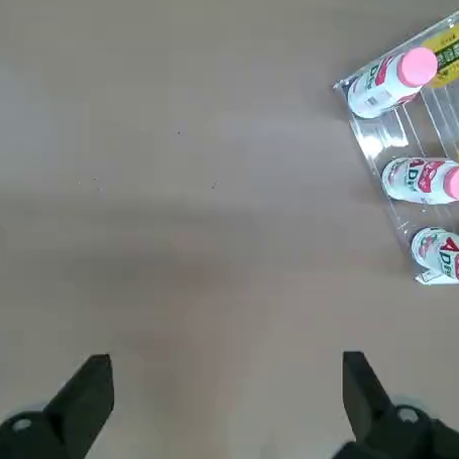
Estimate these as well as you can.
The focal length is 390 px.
Prompt: Estimate the distance between the fingertips and the pink cap at pixel (418, 65). A rough figure will do. Reply in plain English.
Response: Something like 390 mm.

